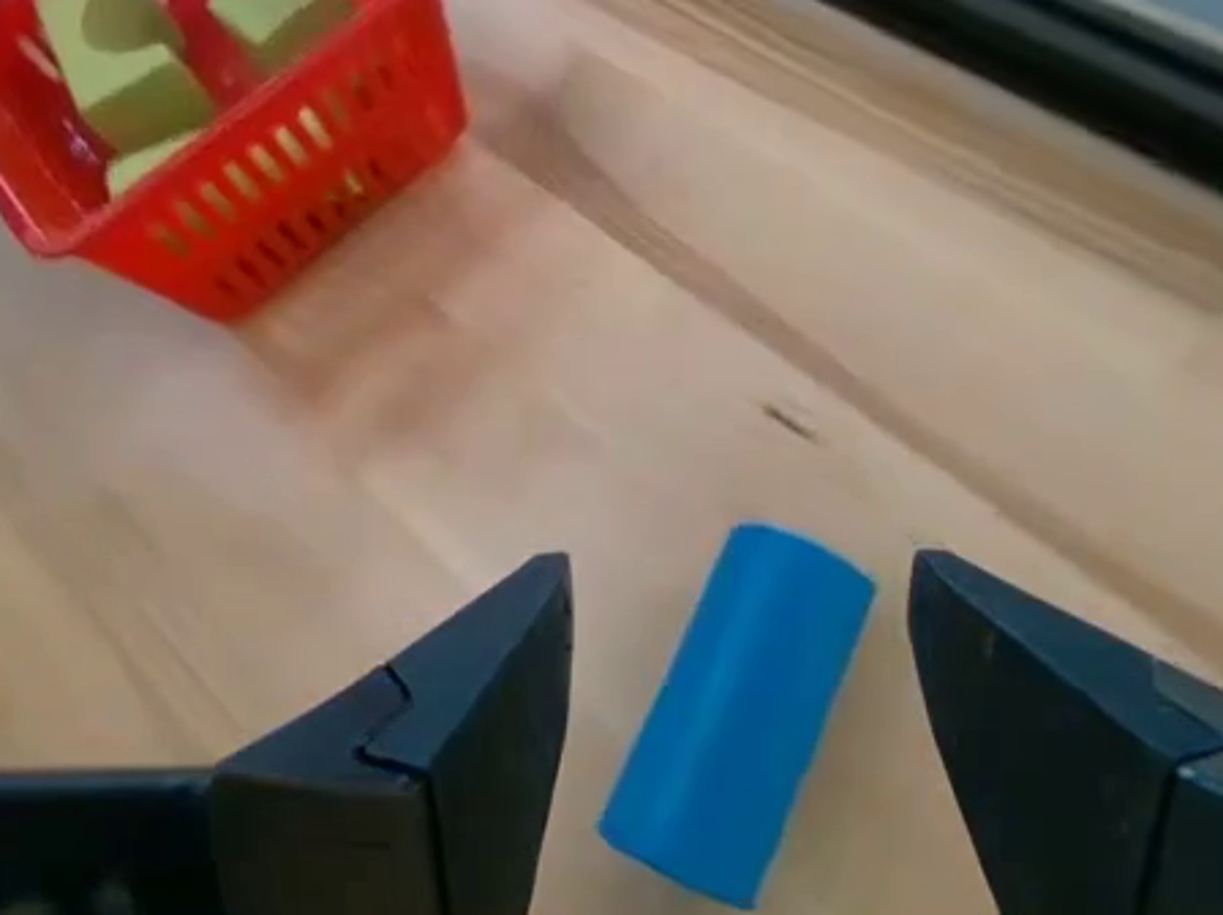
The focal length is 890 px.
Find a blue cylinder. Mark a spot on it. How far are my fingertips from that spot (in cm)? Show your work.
Where the fingertips would meet: pixel (754, 587), depth ≈ 10.9 cm
Blue cylinder: pixel (731, 714), depth ≈ 15.8 cm
Ahead = object depth - fingertip depth = 15.8 - 10.9 = 4.9 cm
Right of the fingertips ≈ 0.1 cm
Down from the fingertips ≈ 3.1 cm
Straight-line distance = sqrt(ahead^2 + right^2 + down^2) = sqrt(4.9^2 + 0.1^2 + 3.1^2) = 5.8 cm
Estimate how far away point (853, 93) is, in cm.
24.3
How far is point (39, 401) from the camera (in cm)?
24.7
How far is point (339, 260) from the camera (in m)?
0.250
